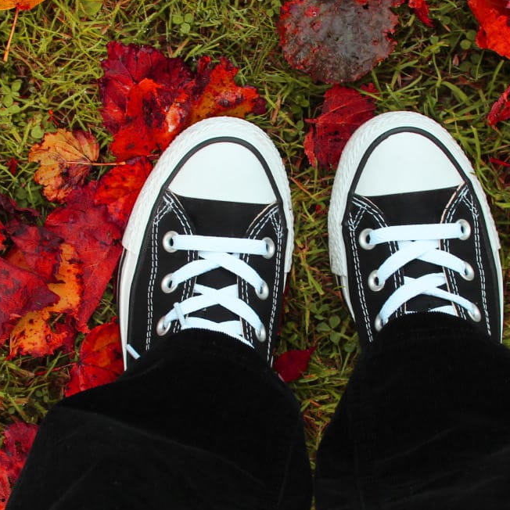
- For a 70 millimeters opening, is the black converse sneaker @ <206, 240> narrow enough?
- nope
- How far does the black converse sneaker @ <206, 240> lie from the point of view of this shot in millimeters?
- 601 millimeters
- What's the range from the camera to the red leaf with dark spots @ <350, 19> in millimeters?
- 559 millimeters
